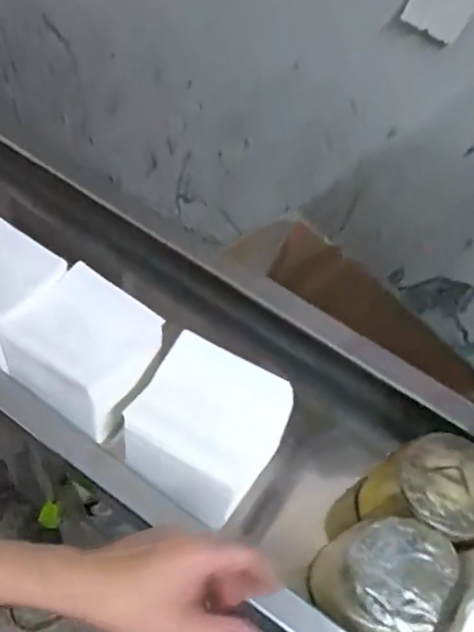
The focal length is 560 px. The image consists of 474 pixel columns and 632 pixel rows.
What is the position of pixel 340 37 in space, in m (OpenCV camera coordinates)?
(0.184, -0.550, 1.363)

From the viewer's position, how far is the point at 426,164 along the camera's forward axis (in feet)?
4.576

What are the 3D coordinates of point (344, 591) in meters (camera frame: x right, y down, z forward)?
(0.085, 0.232, 0.447)

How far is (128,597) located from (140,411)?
194mm

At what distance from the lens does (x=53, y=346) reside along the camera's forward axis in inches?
19.56

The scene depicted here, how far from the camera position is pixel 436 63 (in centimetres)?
123.9

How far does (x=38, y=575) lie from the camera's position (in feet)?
1.029

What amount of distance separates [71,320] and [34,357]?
5.0 centimetres

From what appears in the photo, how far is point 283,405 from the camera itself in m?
0.534

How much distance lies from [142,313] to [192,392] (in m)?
0.095

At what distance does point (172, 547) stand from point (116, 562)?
3.9 centimetres

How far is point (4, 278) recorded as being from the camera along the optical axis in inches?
21.28

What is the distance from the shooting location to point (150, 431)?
0.486 meters

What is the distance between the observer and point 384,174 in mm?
1453

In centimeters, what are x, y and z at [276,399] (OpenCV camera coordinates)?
(3.0, 8.4, 52.8)

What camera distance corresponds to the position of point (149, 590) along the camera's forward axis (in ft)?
1.069
